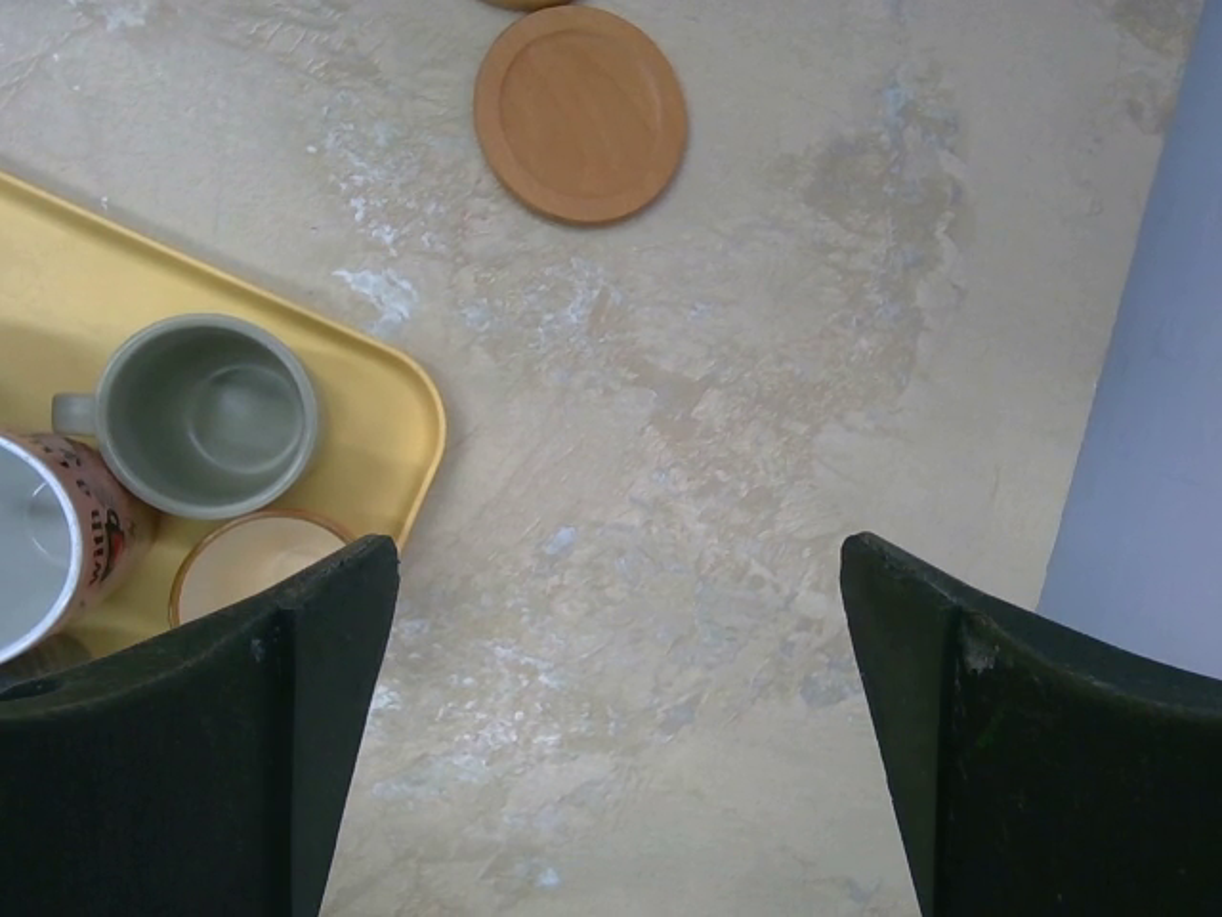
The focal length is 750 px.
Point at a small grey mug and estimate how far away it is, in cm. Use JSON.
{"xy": [201, 415], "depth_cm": 28.0}
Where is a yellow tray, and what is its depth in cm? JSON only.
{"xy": [86, 281], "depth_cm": 27.6}
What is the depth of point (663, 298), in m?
0.330
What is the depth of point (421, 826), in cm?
31.6
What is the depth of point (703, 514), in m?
0.338
